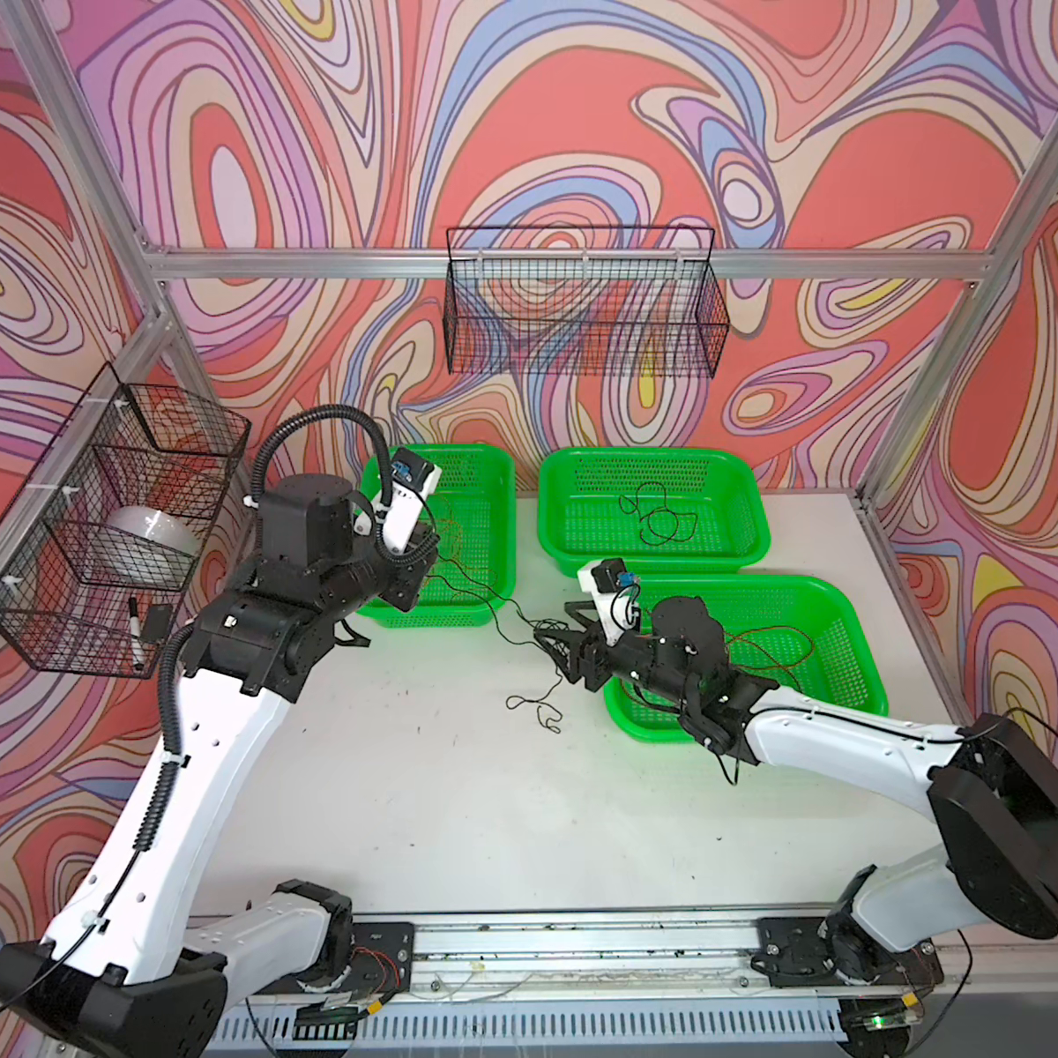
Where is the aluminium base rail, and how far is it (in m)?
(699, 986), 0.731 m
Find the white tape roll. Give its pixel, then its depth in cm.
(139, 539), 70.6 cm
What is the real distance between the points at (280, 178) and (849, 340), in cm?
88.9
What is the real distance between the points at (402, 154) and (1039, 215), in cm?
85.9
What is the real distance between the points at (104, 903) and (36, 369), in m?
0.62
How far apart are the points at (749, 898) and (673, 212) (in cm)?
91.7
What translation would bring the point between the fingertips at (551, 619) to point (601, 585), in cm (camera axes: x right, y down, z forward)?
5.2, -4.6, -10.0
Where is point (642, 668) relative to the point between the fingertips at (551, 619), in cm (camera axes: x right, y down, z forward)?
9.8, 4.5, -9.7
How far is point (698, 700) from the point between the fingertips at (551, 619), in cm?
22.5
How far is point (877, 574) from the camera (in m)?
1.13
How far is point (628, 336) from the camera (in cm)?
104.9
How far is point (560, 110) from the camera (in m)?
0.82
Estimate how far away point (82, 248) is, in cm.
81.5
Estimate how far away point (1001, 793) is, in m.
0.51
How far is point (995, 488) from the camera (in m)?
0.94
